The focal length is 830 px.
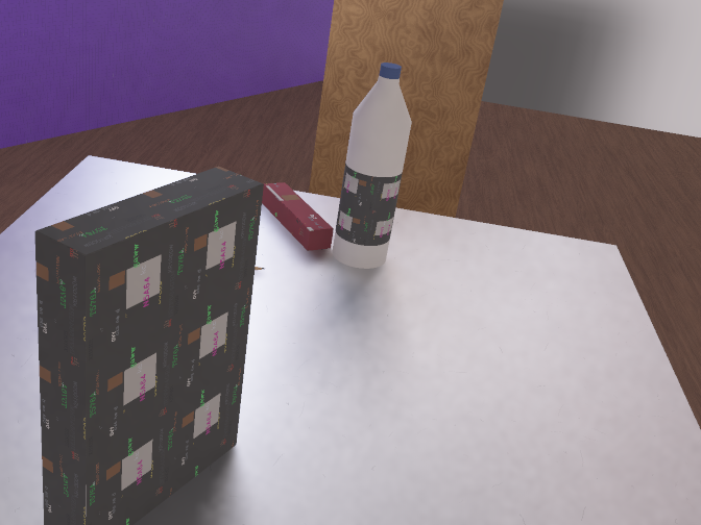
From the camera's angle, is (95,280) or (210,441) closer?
(95,280)

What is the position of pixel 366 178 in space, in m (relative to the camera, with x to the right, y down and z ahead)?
(0.024, -0.125, 1.236)

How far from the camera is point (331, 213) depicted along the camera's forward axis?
1.475 meters

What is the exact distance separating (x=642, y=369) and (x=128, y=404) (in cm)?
74.8

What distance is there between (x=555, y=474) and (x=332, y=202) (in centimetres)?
73.0

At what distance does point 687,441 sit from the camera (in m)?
1.022

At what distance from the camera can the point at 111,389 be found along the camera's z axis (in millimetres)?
672

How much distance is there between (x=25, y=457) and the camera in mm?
832

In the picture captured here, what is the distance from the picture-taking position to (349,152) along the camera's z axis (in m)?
1.244

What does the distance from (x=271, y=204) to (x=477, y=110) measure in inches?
42.53

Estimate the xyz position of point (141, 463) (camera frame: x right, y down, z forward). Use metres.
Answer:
(-0.189, 0.181, 0.749)

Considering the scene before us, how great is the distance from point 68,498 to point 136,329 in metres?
0.168

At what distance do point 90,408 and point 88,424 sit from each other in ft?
0.048

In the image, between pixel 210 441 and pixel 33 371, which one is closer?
pixel 210 441

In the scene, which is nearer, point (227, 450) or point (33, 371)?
point (227, 450)

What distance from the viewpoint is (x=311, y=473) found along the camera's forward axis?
873 mm

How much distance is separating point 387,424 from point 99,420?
0.386 meters

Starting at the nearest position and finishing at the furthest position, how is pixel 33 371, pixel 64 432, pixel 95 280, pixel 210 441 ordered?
pixel 95 280, pixel 64 432, pixel 210 441, pixel 33 371

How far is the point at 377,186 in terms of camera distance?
1241 mm

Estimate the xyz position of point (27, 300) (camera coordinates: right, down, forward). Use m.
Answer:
(-0.422, 0.050, 1.085)

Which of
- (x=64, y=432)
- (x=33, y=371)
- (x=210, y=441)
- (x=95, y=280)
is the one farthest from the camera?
(x=33, y=371)

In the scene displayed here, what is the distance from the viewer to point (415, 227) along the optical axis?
1.472 m

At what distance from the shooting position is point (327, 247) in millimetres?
1344
